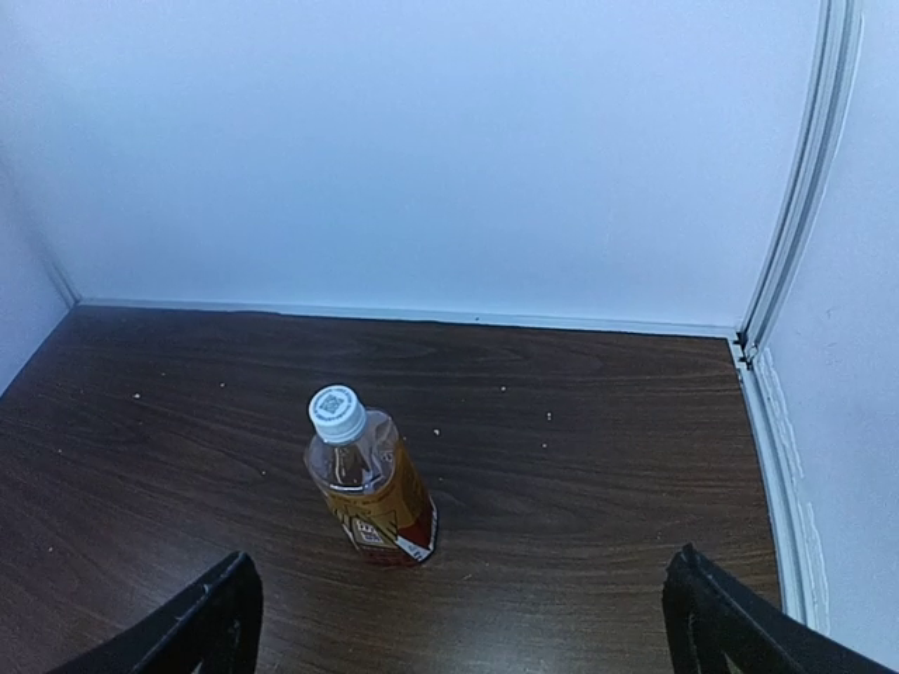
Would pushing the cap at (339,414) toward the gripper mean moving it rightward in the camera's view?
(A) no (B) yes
B
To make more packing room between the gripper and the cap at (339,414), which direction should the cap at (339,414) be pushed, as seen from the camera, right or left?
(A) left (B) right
A
